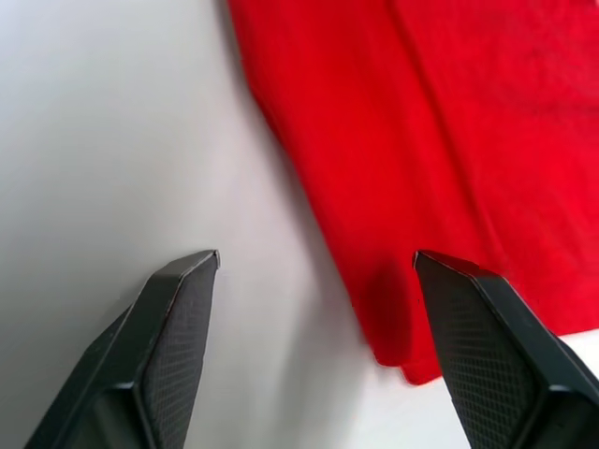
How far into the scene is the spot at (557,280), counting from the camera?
Around 13.3 cm.
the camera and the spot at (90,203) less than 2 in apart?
no
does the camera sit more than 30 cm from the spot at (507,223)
no
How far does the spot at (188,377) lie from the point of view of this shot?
Estimated at 7.6 cm.
